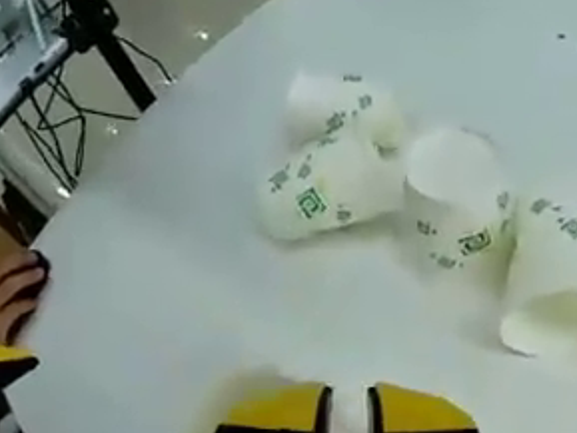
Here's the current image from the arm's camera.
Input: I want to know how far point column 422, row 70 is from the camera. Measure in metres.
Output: 0.388 metres
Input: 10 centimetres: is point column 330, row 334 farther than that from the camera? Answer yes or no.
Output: yes
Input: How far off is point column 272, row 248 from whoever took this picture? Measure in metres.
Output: 0.321 metres
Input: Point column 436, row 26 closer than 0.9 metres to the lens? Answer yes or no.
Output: yes
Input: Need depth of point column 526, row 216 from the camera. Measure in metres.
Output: 0.201 metres
